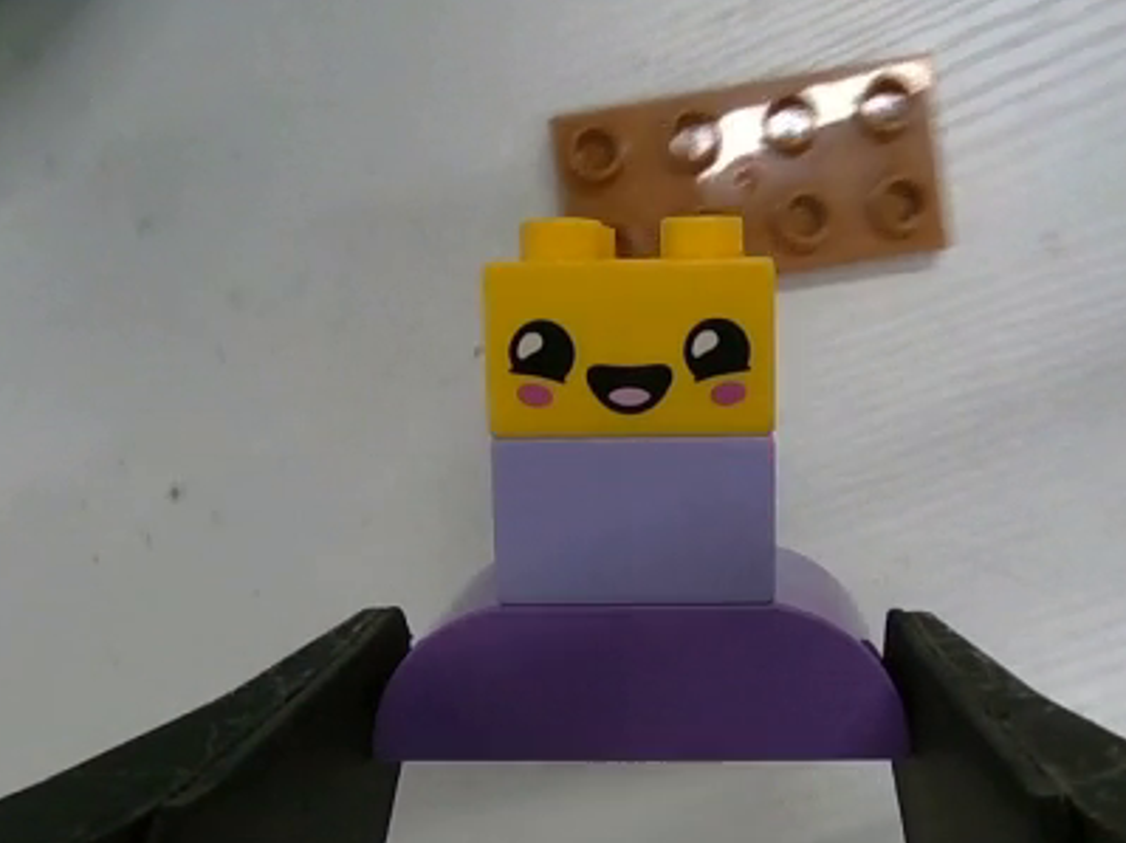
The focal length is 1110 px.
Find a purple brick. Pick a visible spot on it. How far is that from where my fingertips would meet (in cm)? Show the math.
Where the fingertips would meet: at (641, 635), depth ≈ 14.9 cm
Purple brick: at (605, 520), depth ≈ 12.4 cm
Forward = object depth - fingertip depth = 12.4 - 14.9 = -2.5 cm
Right of the fingertips ≈ -0.3 cm
Down from the fingertips ≈ -1.6 cm
Distance = sqrt(forward^2 + right^2 + down^2) = sqrt((-2.5)^2 + (-0.3)^2 + (-1.6)^2) = 3.0 cm
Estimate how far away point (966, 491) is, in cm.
19.6
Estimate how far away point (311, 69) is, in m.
0.195
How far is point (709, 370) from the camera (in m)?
0.119
